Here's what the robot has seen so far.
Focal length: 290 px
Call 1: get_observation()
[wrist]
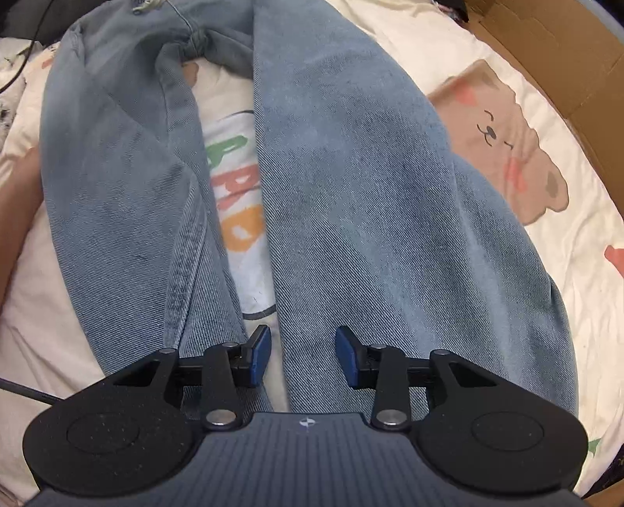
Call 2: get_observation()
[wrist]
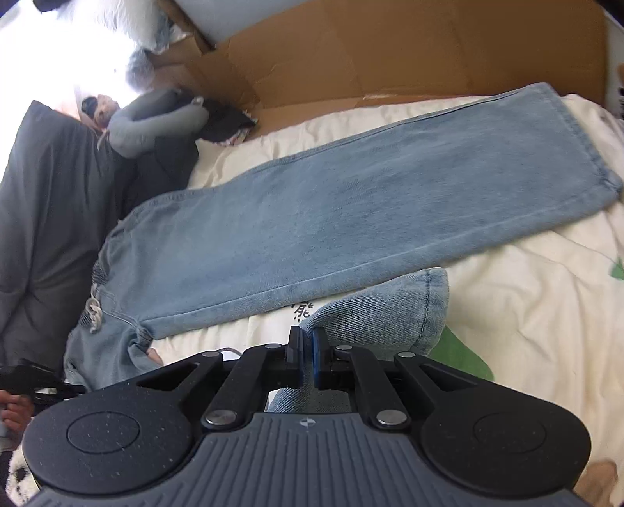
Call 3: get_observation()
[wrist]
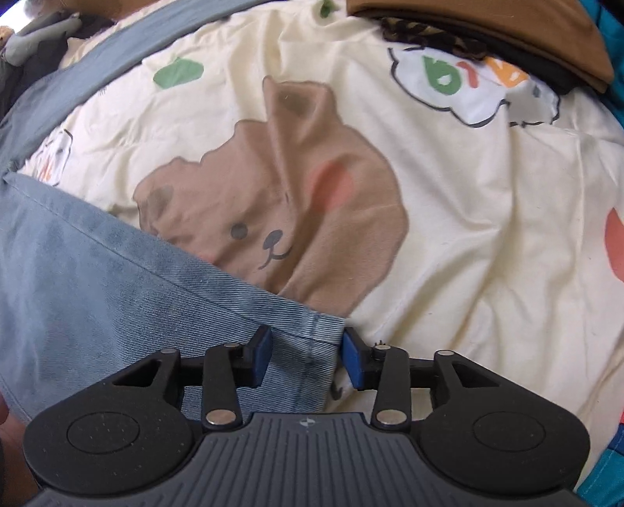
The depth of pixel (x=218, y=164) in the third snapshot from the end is 178 mm.
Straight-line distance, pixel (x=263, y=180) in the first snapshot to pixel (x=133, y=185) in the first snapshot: 94 mm.
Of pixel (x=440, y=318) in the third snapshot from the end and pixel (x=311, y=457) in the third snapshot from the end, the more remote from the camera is pixel (x=440, y=318) in the third snapshot from the end.
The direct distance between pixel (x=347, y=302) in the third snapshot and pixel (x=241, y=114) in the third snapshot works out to 157 mm.
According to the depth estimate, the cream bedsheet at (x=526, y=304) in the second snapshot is 186 mm from the camera.
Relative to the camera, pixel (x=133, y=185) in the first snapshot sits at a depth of 169 mm.
